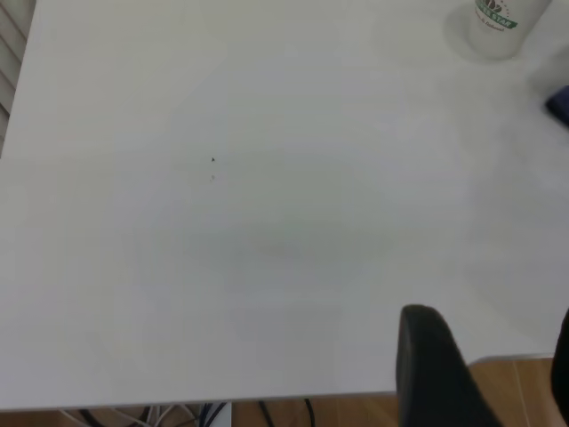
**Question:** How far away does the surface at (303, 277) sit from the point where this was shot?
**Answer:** I'd say 49cm.

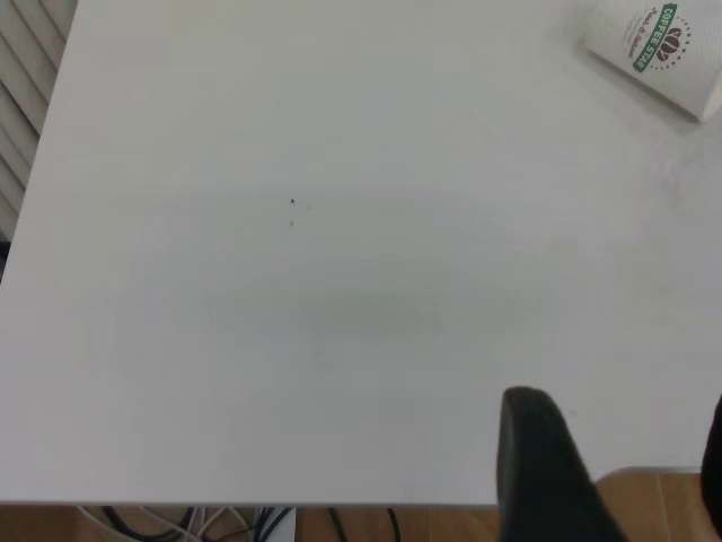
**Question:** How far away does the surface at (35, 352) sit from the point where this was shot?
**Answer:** I'd say 50cm.

